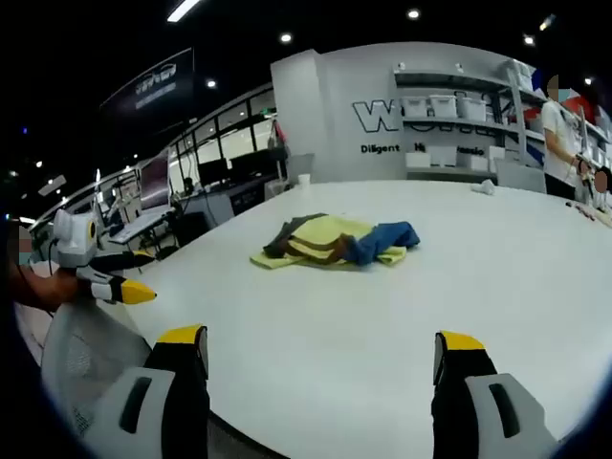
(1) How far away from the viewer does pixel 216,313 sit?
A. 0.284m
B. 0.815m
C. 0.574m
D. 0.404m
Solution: A
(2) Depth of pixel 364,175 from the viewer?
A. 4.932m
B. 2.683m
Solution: B
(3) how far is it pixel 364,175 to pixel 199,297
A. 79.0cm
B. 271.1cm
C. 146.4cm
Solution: B
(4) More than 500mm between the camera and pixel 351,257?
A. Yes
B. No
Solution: B
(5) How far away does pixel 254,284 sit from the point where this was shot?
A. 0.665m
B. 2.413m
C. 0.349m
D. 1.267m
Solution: C
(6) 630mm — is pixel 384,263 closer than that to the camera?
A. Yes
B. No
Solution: A
